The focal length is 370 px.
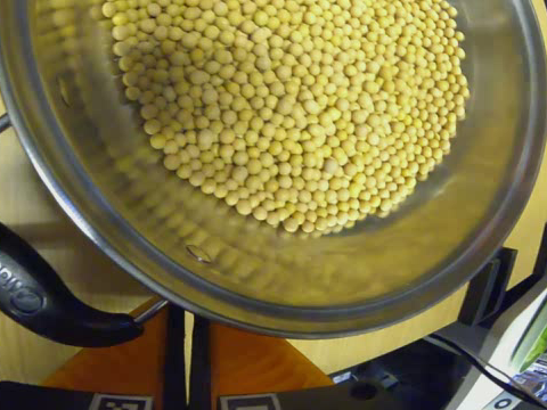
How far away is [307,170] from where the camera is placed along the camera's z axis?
0.18 m

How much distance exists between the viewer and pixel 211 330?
0.12 m

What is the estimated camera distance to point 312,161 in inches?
7.28

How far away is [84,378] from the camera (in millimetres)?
79

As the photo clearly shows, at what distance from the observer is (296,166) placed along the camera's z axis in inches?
7.19

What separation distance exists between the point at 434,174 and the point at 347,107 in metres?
0.08

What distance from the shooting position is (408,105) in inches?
7.89

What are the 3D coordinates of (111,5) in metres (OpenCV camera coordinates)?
(-0.065, -0.095, 0.118)

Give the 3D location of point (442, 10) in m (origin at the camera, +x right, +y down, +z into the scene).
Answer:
(0.140, -0.151, 0.214)

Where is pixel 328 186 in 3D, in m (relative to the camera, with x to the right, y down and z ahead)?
(0.030, -0.010, 0.191)

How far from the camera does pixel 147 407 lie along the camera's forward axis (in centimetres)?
7.0

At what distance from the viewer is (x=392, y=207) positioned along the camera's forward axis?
210 mm

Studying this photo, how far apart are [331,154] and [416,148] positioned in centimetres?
6.1

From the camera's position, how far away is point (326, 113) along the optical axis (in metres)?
0.18
